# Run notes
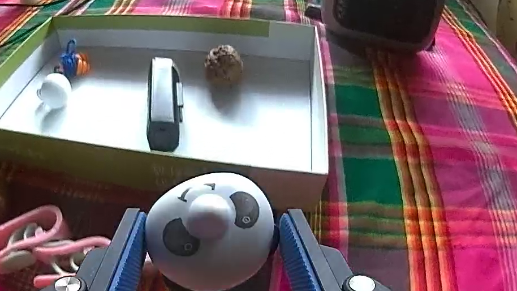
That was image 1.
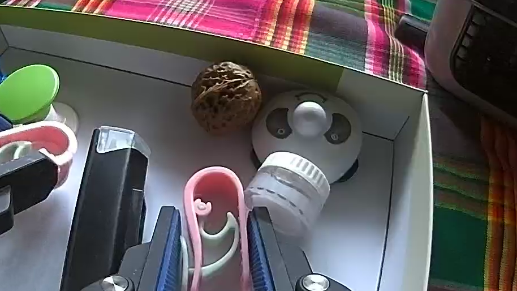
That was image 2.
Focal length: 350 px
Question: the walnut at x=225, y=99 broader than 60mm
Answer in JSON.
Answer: {"result": false}

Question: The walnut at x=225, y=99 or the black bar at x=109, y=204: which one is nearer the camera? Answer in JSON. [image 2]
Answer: {"result": "black bar"}

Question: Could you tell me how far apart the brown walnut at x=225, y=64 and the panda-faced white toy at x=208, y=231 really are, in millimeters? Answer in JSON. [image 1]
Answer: {"result_mm": 158}

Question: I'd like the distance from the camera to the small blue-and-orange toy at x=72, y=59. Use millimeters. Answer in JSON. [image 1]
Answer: {"result_mm": 268}

